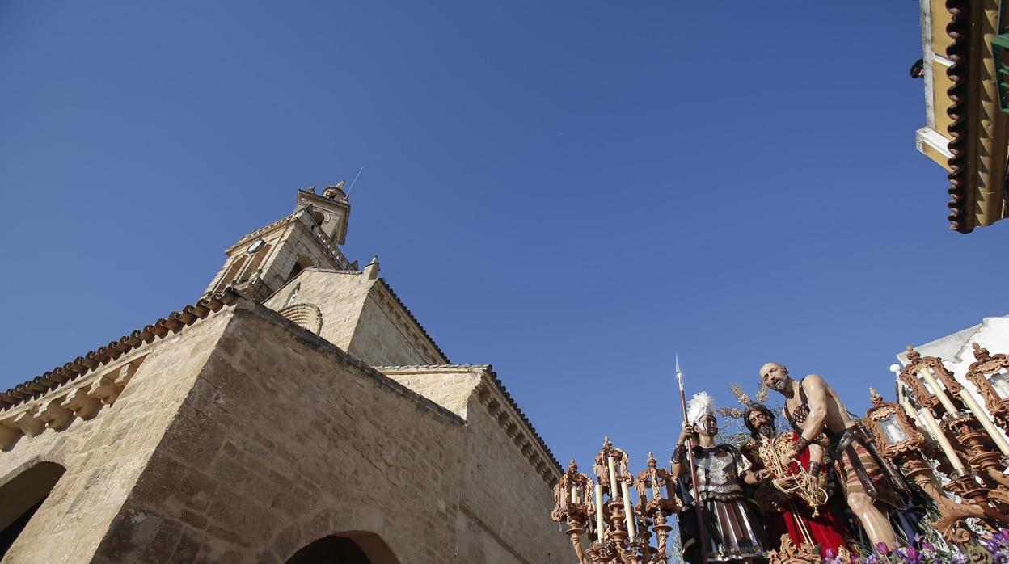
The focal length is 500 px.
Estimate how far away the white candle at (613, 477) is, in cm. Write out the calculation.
Endpoints: (610, 455), (615, 498)
Physical span ≈ 39.2 cm
Span in the image = sqrt((615 - 610)^2 + (498 - 455)^2) = 43 px
Distance from the camera = focal length * physical span / span in the image = 500 * 39.2 / 43 = 455.8 cm
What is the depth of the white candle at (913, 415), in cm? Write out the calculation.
Endpoints: (904, 401), (928, 433)
Physical span ≈ 31.7 cm
Span in the image = sqrt((928 - 904)^2 + (433 - 401)^2) = 40 px
Distance from the camera = focal length * physical span / span in the image = 500 * 31.7 / 40 = 396.2 cm
